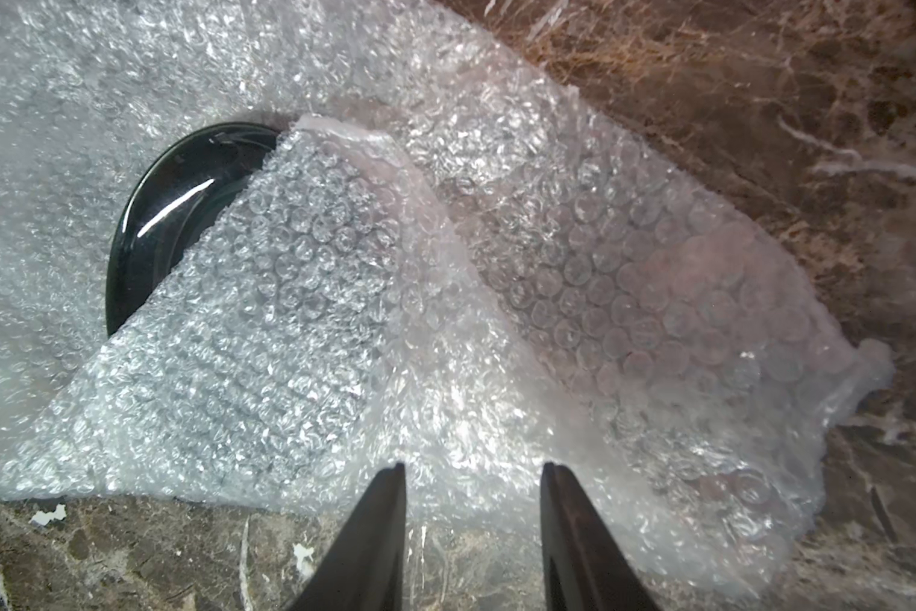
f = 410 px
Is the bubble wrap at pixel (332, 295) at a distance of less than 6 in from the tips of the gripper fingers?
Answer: Yes
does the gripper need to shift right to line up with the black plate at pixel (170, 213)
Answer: No
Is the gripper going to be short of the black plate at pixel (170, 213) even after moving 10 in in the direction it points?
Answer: No
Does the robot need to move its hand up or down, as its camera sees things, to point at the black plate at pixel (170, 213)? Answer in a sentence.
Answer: In this camera frame, the fingers aim at the black plate at pixel (170, 213) once they move up.
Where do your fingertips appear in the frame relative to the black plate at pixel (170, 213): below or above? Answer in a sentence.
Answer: In the frame, the fingertips are below the black plate at pixel (170, 213).
